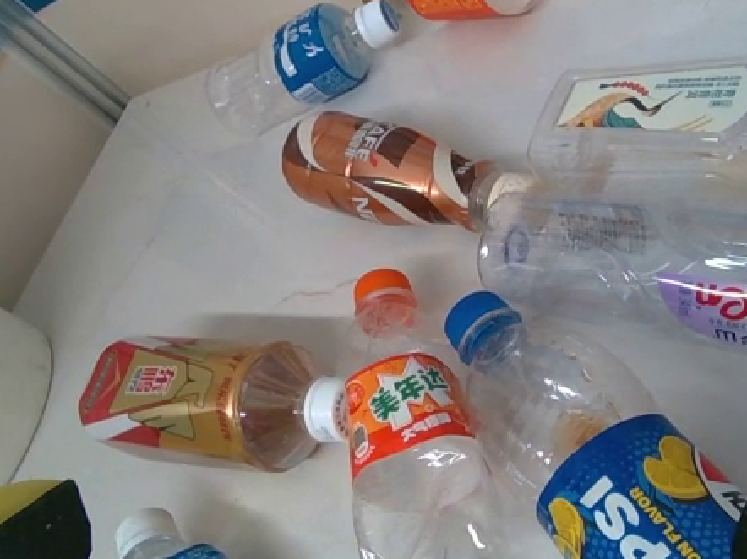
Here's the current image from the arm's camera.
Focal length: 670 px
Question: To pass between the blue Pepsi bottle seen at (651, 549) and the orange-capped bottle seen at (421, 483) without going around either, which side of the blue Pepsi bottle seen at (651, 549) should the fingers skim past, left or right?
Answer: left

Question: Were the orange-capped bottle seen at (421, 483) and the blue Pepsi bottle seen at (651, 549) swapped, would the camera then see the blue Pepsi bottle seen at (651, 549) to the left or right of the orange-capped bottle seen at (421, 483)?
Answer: left

